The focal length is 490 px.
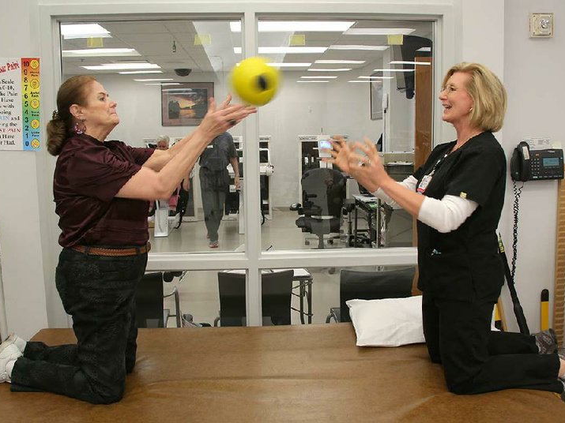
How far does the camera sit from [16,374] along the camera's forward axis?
6.72ft

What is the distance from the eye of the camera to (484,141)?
193 cm

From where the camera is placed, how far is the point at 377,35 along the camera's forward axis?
2.99m

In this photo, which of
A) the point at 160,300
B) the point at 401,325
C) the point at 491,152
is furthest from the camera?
the point at 160,300

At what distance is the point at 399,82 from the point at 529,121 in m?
0.81

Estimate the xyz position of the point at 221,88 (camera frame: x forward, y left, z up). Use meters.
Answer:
(3.02, 0.38, 0.76)

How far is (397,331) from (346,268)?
2.19 feet

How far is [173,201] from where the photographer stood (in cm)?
315

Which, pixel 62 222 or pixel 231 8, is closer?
pixel 62 222

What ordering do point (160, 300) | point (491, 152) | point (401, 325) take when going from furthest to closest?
point (160, 300) > point (401, 325) > point (491, 152)

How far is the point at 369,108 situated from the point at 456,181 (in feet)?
4.38

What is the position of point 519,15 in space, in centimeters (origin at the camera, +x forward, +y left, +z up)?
(284, -138, 114)

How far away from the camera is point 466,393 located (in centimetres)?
198

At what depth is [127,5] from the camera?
2716 mm

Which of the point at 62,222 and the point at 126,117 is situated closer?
the point at 62,222

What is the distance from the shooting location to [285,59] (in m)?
3.04

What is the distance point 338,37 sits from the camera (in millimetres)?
3052

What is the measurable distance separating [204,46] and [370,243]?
1638 millimetres

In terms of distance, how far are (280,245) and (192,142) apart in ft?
4.49

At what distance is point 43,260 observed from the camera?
277cm

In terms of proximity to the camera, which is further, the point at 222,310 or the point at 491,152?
the point at 222,310

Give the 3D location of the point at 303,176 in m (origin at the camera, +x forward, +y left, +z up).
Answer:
(3.21, -0.14, 0.23)

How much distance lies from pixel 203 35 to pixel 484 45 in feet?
5.30
